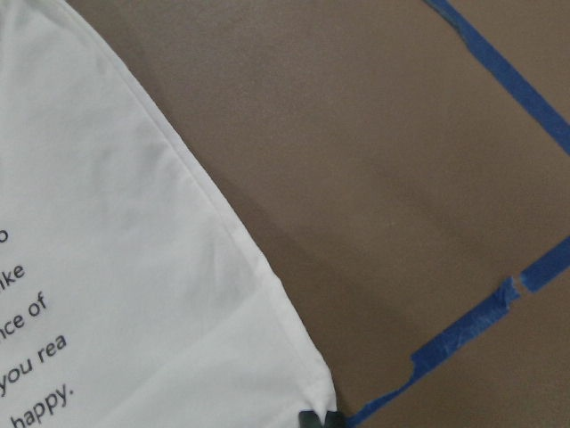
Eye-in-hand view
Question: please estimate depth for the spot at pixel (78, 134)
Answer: Somewhere near 9.0 in.

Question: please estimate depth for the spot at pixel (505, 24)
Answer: Somewhere near 8.0 in.

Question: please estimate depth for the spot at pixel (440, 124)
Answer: Somewhere near 7.9 in.

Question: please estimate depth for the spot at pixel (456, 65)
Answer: Somewhere near 8.0 in.

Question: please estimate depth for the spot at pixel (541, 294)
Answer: Somewhere near 7.1 in.

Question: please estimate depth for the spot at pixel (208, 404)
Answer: Somewhere near 7.4 in.

